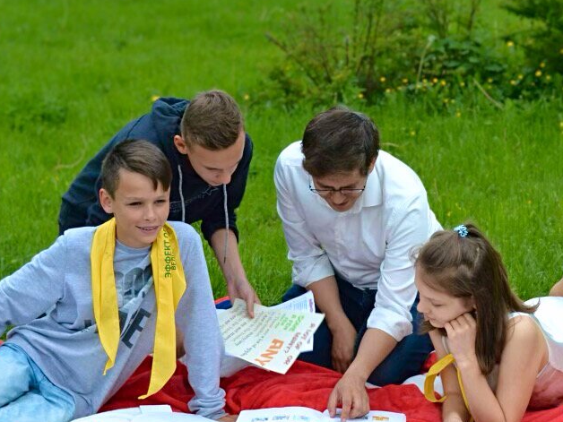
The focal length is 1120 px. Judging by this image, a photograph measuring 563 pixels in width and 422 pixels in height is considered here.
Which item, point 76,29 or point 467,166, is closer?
point 467,166

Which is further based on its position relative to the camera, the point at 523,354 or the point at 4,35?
the point at 4,35

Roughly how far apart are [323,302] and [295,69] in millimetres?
3640

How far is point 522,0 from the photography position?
7906 millimetres

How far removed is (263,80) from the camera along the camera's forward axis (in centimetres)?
873

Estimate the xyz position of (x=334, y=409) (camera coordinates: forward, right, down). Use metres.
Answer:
(4.30, 0.21, 0.76)

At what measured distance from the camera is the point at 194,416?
4.36 m

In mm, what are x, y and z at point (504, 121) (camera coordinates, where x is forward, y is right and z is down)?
(7539, 1511, -609)

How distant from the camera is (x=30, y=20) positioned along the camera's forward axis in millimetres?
12448

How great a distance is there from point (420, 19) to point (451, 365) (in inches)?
181

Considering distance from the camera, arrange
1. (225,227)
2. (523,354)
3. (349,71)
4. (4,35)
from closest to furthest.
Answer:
(523,354) → (225,227) → (349,71) → (4,35)

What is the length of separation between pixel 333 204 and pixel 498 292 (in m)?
0.73

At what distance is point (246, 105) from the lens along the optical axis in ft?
27.7

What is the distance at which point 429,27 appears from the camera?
333 inches

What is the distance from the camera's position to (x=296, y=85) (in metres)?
8.18

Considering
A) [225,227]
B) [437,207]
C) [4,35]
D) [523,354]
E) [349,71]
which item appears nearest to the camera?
[523,354]

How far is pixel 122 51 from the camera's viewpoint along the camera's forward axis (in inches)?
433

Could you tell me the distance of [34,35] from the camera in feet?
38.5

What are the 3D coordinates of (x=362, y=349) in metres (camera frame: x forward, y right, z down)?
(4.41, 0.32, 0.55)

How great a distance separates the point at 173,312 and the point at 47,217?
2.38 m

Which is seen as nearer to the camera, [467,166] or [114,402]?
[114,402]

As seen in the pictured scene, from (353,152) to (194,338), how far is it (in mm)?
995

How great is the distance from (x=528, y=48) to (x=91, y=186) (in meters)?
4.36
